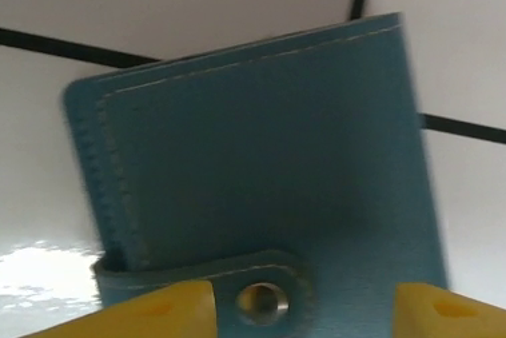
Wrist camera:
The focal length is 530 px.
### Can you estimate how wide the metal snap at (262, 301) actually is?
1.2cm.

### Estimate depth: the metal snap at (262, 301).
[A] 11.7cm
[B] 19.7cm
[A]

